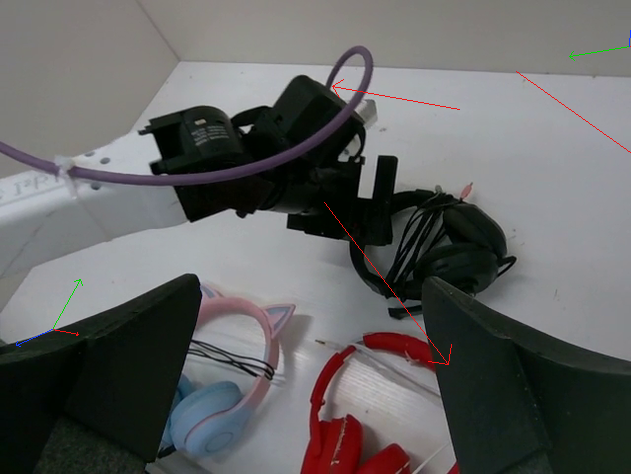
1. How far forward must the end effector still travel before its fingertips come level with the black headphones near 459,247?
roughly 18.4 centimetres
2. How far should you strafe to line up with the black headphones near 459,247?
right by 15.3 centimetres
